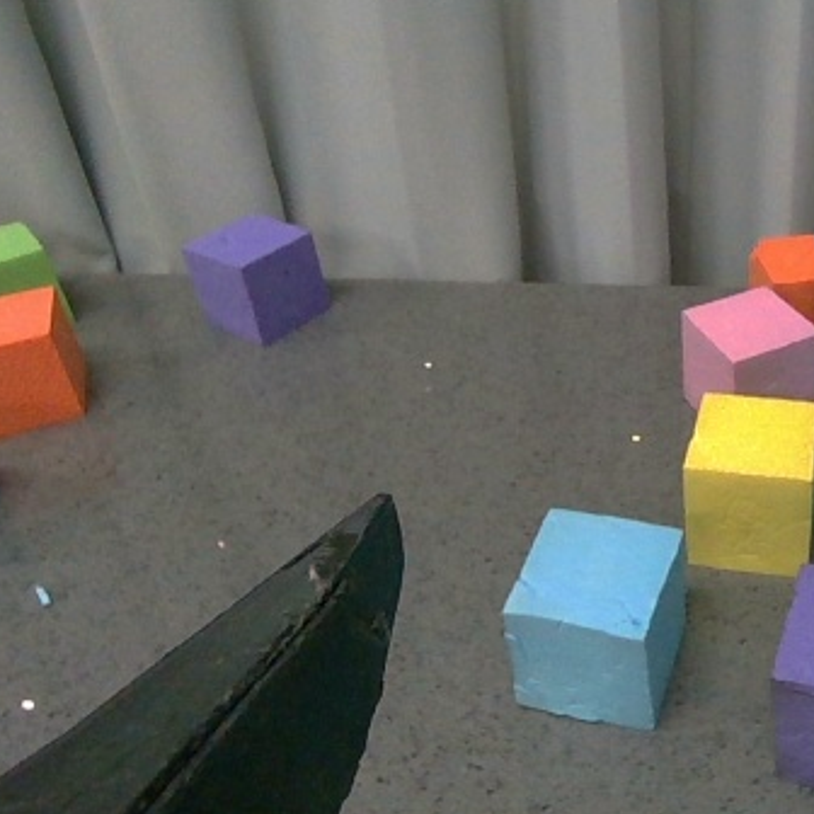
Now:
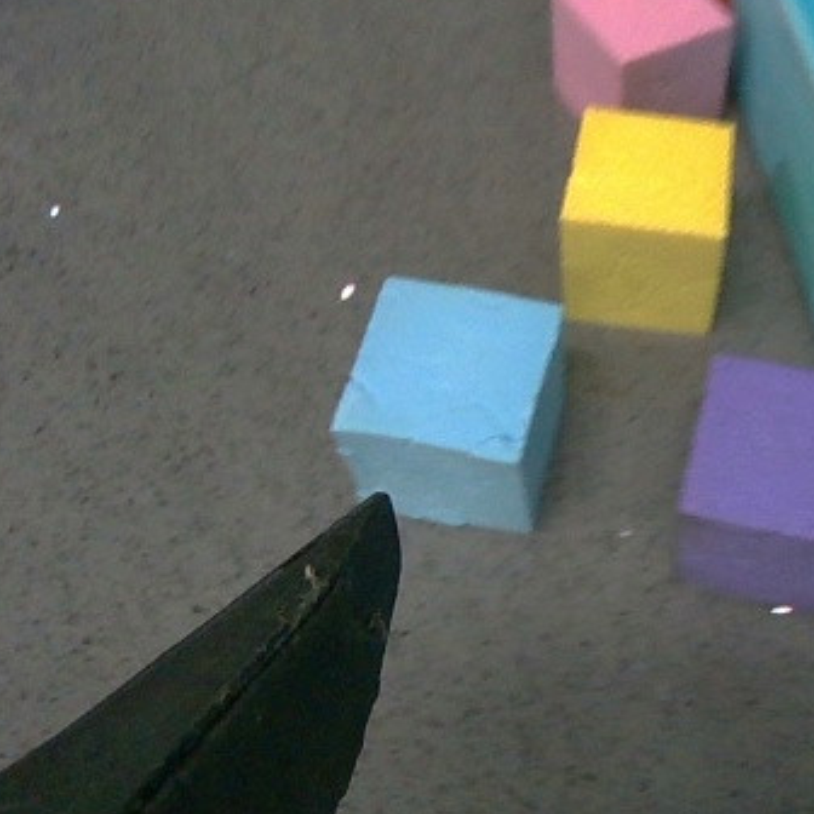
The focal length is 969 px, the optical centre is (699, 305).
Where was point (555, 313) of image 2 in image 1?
[678, 535]
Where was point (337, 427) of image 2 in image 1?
[506, 611]
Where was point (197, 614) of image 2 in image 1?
[381, 783]
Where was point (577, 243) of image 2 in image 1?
[696, 490]
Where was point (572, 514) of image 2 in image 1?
[690, 717]
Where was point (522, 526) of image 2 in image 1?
[646, 723]
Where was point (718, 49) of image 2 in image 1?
[811, 354]
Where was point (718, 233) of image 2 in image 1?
[807, 477]
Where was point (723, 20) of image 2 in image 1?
[813, 331]
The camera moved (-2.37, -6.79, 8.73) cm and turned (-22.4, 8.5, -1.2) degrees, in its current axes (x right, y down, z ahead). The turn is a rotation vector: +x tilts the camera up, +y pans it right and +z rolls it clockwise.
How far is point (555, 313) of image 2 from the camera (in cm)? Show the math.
In image 1: (678, 535)
Lens distortion: small
Corrected for the turn = (678, 535) rotated by (22.4, -8.5, 1.2) degrees = (531, 149)
Shift in y = 149 - 313 = -164 px
Pixels from centre = 149 - 305 = -156 px
Depth = (focal length * move down - pixels from centre * move ahead) / shift = (969 * (-6.79) - (-156) * 8.73) / (-164) = (-6579.51 - (-1361.88)) / (-164) = -5217.63 / (-164) = 31.8 cm
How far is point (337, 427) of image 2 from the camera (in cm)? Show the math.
In image 1: (506, 611)
Lens distortion: small
Corrected for the turn = (506, 611) rotated by (22.4, -8.5, 1.2) degrees = (359, 220)
Shift in y = 220 - 427 = -207 px
Pixels from centre = 220 - 305 = -85 px
Depth = (focal length * move down - pixels from centre * move ahead) / shift = (969 * (-6.79) - (-85) * 8.73) / (-207) = (-6579.51 - (-742.05)) / (-207) = -5837.46 / (-207) = 28.2 cm
